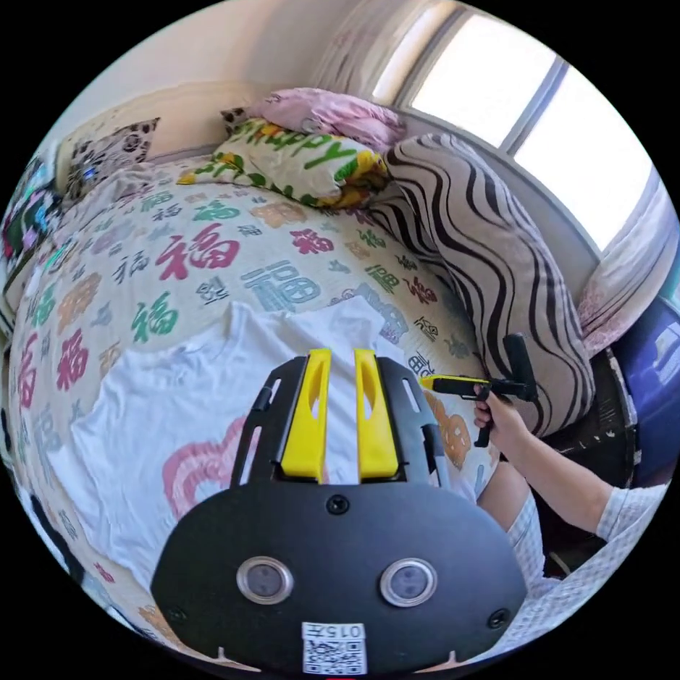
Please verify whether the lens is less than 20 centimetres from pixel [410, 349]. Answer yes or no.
No
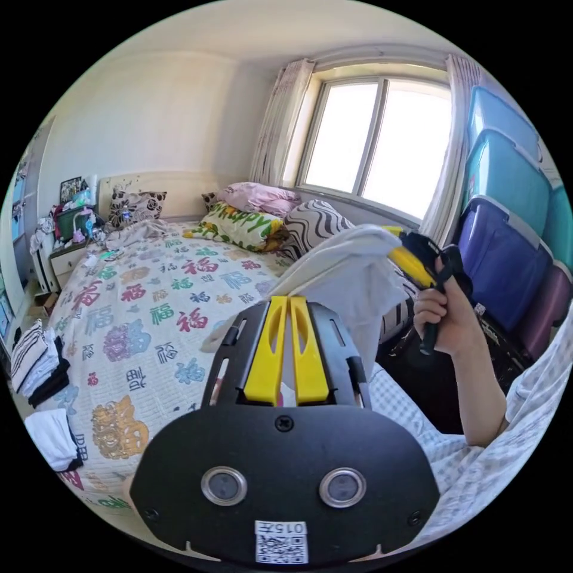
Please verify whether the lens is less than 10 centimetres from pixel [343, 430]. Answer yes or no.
Yes
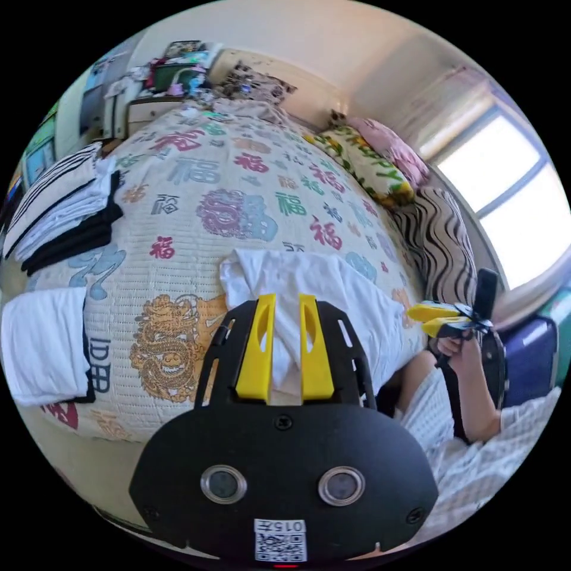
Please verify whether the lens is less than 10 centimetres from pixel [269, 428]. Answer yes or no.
Yes
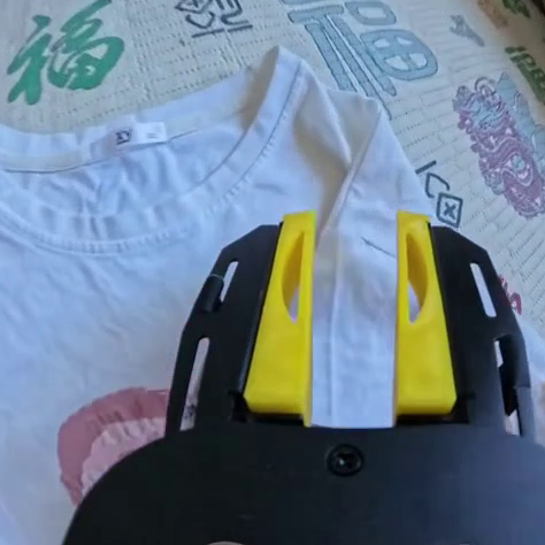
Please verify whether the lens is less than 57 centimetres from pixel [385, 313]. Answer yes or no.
Yes
